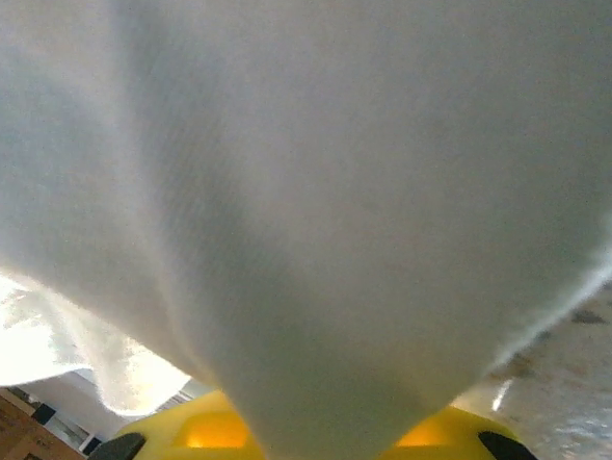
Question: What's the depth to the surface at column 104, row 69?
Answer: 5.9 centimeters

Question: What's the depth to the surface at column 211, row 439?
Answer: 7.1 centimeters

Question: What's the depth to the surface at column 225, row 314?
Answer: 6.7 centimeters

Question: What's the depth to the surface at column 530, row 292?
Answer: 5.1 centimeters

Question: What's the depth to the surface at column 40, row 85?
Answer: 6.6 centimeters

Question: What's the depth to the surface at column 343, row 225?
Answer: 5.8 centimeters

